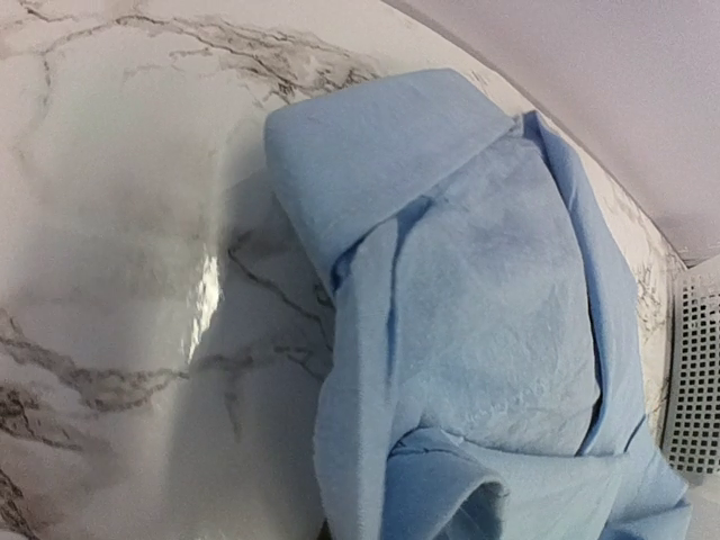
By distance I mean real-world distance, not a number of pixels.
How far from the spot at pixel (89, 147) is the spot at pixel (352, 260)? It's about 3.7 in.
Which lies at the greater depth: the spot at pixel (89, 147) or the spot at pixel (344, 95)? The spot at pixel (344, 95) is the more distant one.
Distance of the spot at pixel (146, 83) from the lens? It's 4.0 in away.
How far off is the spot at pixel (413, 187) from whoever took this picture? 5.4 in, roughly.
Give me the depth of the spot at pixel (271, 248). That's 4.8 in.
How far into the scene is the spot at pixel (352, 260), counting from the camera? 4.7 in, roughly.
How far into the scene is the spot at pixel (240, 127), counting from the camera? Its depth is about 4.7 in.
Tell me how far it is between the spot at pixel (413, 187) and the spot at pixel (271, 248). About 2.2 in, straight-line.
